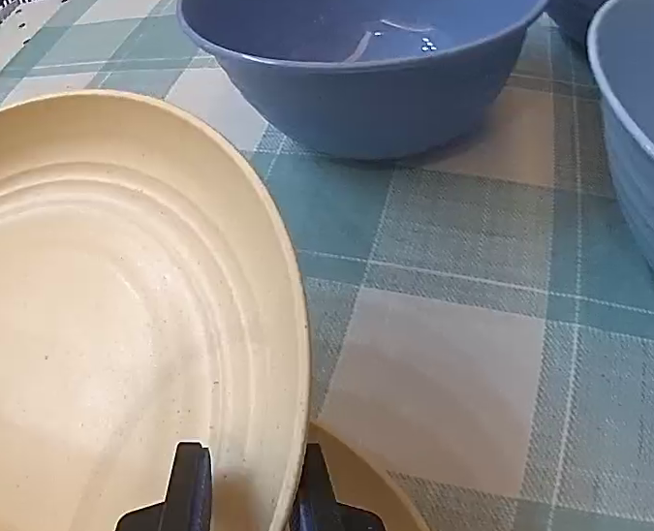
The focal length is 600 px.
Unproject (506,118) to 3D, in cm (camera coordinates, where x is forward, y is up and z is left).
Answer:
(28.6, 7.4, -9.2)

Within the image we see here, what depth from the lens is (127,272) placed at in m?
0.166

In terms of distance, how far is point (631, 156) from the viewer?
0.164m

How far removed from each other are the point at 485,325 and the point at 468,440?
0.046 m

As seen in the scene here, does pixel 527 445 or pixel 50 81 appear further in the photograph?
pixel 50 81

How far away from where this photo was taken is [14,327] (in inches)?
6.53

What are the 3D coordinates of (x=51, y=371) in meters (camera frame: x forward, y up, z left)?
(0.159, -0.030, 0.080)

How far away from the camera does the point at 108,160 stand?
17.6 cm

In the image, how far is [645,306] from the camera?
0.697ft

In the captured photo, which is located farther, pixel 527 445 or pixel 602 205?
pixel 602 205

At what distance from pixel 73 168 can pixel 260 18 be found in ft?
0.518

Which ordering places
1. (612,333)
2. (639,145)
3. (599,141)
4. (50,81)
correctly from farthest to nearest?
(50,81)
(599,141)
(612,333)
(639,145)

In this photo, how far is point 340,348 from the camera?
0.223m

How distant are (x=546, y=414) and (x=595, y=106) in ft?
0.575

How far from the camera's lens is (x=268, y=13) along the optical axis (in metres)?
0.299

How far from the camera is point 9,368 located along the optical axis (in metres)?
0.160

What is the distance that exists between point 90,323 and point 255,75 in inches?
4.33

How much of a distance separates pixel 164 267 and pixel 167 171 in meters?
0.028

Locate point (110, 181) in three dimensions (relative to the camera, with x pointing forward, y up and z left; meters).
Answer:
(0.176, 0.027, 0.066)

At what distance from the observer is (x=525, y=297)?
22.3 centimetres

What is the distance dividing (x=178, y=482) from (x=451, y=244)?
17.2 cm

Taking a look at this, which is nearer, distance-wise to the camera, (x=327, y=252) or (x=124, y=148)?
(x=124, y=148)

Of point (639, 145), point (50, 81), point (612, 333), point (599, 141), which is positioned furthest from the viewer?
point (50, 81)
